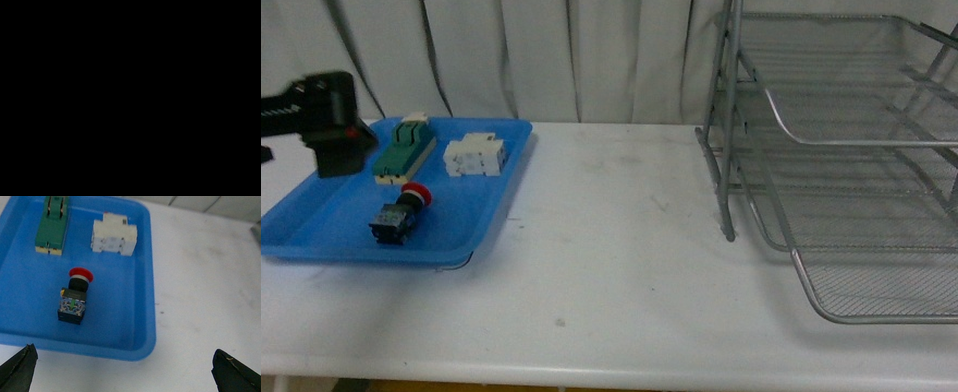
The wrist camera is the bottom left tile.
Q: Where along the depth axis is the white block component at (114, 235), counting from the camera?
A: 36.9 centimeters
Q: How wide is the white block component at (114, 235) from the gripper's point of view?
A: 7.6 centimeters
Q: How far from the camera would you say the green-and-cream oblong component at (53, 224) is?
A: 37.2 centimeters
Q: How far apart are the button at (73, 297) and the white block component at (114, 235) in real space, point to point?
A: 14.1 centimeters
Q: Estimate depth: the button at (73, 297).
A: 29.8 centimeters
